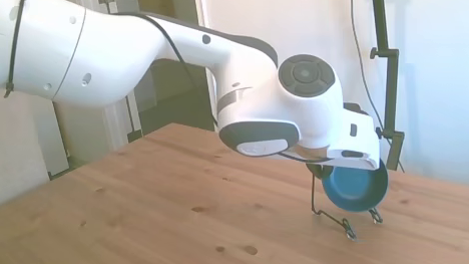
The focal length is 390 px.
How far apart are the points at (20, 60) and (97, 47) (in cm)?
7.2
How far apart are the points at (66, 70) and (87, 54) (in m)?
0.03
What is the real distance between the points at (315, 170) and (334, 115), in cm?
23.9
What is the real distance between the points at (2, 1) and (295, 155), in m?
0.48
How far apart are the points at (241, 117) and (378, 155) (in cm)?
24.0
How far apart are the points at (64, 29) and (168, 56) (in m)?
0.18
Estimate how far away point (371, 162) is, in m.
0.60
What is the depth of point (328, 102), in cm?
48.4
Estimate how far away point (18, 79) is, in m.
0.39
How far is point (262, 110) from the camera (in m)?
0.50
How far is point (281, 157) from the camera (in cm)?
68.4
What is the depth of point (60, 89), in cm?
40.0
